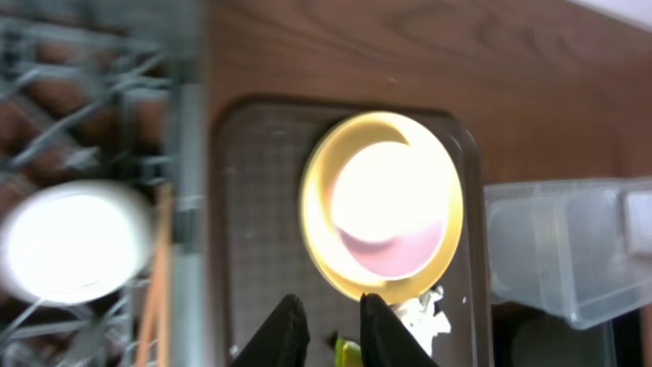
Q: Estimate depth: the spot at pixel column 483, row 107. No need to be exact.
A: The camera's distance to the spot at pixel column 483, row 107 comes out to 0.43 m.
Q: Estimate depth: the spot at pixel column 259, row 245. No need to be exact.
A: The camera's distance to the spot at pixel column 259, row 245 comes out to 0.31 m.
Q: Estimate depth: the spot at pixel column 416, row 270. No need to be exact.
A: The camera's distance to the spot at pixel column 416, row 270 comes out to 0.35 m.
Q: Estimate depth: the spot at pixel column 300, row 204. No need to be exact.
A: The camera's distance to the spot at pixel column 300, row 204 comes out to 0.32 m.
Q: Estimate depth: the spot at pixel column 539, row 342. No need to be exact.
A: The camera's distance to the spot at pixel column 539, row 342 comes out to 0.44 m.
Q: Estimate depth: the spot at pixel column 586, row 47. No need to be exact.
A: The camera's distance to the spot at pixel column 586, row 47 comes out to 0.53 m.
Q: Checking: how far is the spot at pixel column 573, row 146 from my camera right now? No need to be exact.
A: The photo places the spot at pixel column 573, row 146 at a depth of 0.50 m.
